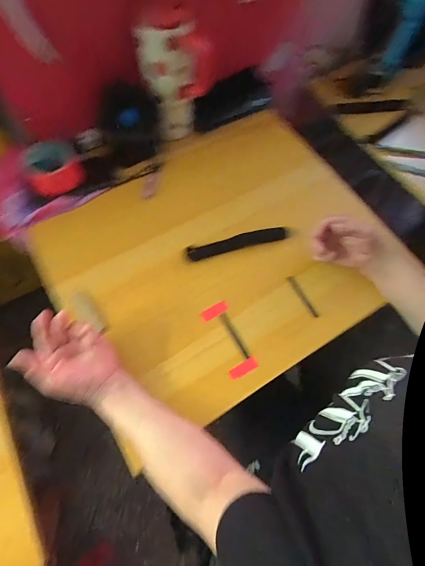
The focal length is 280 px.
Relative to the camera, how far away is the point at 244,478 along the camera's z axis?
335 millimetres

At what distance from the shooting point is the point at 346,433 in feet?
0.96

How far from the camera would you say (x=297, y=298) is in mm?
503

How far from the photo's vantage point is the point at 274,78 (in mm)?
756

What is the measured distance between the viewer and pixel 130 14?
17.01 inches

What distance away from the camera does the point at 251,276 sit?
0.52 meters

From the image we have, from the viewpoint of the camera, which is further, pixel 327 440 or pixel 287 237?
pixel 287 237

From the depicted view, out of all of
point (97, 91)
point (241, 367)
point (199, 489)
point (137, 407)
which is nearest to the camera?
point (199, 489)

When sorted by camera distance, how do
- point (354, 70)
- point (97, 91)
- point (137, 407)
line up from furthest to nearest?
point (354, 70) > point (97, 91) > point (137, 407)

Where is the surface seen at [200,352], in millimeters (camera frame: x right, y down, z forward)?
(-19, 113, 460)

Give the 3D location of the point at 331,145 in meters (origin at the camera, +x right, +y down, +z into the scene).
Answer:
(0.466, -0.539, 1.113)

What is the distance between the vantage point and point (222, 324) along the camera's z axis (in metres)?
0.48

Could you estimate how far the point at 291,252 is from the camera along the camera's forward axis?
20.85 inches

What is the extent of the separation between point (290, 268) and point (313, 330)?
4.61 inches

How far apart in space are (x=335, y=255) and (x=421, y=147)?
0.66m

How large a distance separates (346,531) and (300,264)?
1.242 feet

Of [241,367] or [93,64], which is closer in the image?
[241,367]

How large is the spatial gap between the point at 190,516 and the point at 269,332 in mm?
270

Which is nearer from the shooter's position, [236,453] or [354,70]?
[236,453]

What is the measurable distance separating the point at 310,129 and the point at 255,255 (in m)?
0.75

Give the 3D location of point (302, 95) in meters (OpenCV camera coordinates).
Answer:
(0.264, -0.550, 0.832)

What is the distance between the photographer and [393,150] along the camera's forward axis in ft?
2.31

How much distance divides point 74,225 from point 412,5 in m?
0.93
